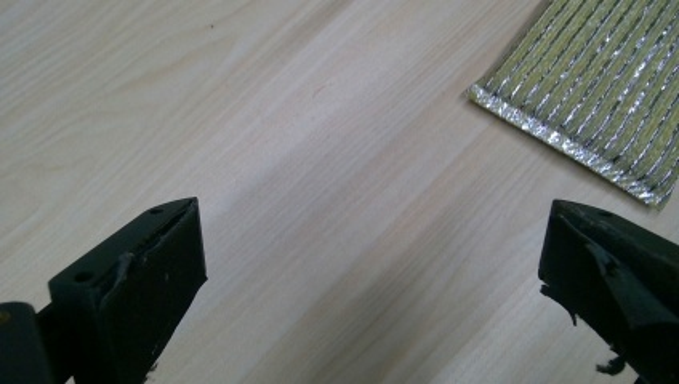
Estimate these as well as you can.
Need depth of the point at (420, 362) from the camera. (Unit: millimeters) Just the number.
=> 133
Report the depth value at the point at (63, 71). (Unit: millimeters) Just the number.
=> 186
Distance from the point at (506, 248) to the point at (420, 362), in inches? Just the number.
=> 2
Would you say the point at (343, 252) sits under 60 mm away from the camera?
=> No.
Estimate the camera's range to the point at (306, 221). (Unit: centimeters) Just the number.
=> 15
